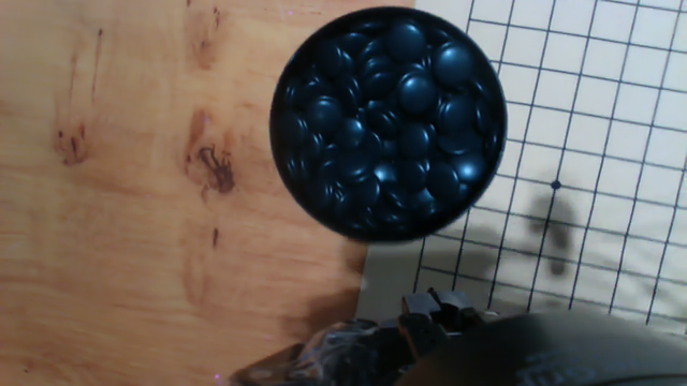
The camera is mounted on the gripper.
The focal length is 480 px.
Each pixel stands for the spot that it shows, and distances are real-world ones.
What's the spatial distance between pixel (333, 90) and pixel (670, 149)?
Around 8.0 in, point to point.
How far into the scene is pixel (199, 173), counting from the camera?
Close to 12.9 in.
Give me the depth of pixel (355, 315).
Maybe 12.7 in.
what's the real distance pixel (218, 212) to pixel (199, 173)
My estimate is 1.2 in.
